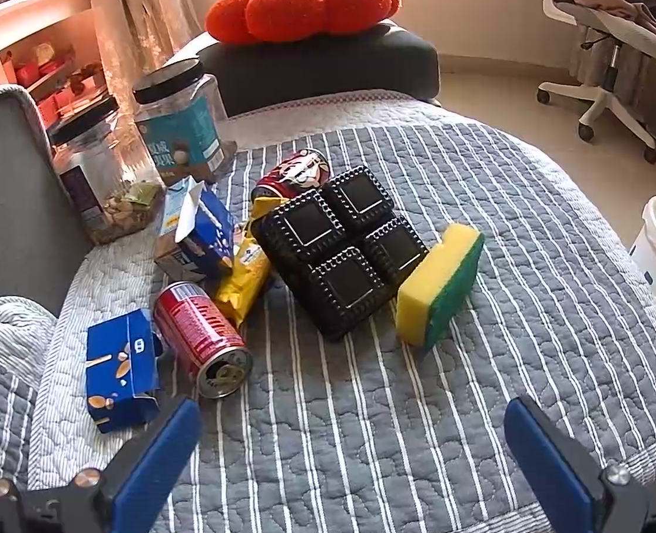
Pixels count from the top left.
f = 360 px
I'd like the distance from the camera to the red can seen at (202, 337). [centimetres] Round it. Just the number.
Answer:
24
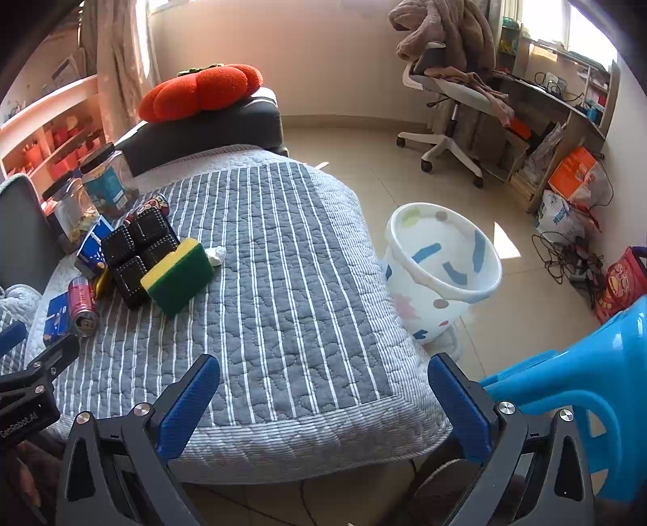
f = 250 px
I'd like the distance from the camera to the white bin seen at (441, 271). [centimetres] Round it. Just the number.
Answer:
45
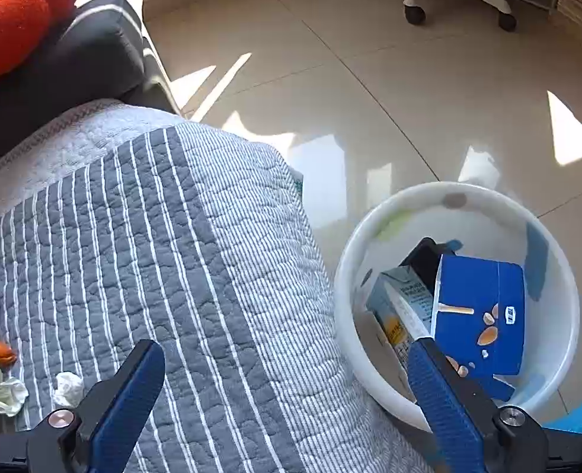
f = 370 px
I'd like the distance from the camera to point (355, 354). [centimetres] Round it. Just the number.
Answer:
21
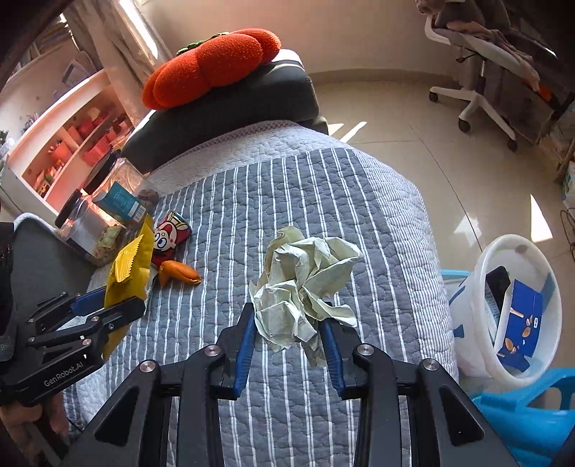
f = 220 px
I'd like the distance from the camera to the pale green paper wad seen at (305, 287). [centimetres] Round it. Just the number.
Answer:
10
